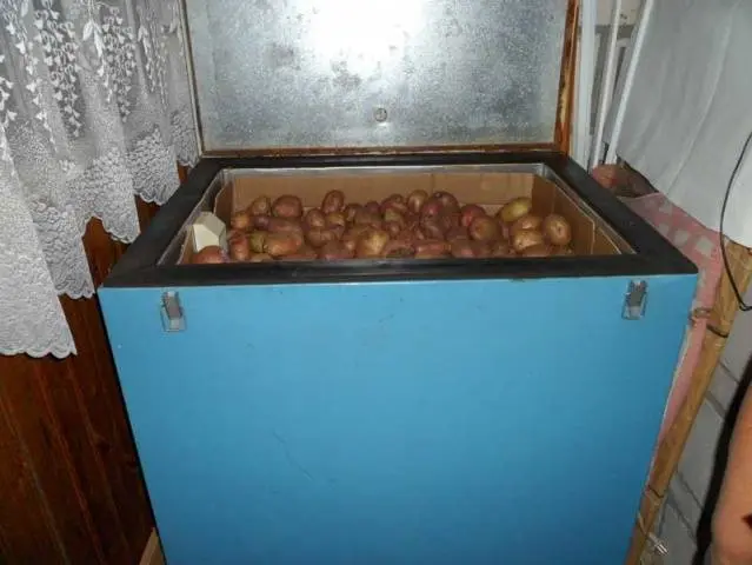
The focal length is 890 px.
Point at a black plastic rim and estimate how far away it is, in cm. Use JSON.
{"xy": [394, 270], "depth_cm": 139.7}
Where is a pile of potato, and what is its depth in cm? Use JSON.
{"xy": [387, 230], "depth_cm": 178.6}
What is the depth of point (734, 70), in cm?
156.6
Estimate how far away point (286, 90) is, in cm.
193.4
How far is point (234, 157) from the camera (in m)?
1.976
